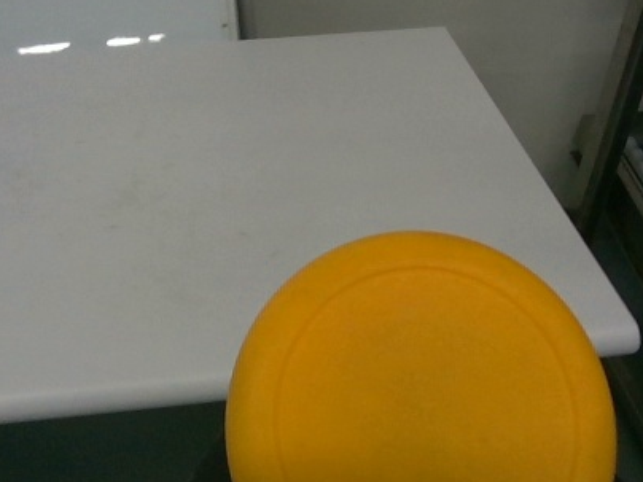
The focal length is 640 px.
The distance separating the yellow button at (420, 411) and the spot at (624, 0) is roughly 1314mm.
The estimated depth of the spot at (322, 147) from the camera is 590mm.
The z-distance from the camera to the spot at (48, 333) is 429mm.
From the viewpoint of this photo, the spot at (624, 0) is 1162mm away.
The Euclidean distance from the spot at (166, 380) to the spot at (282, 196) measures 195mm.
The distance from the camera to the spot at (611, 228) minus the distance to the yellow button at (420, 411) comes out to 1170mm.
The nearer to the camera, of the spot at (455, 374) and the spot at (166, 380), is the spot at (455, 374).
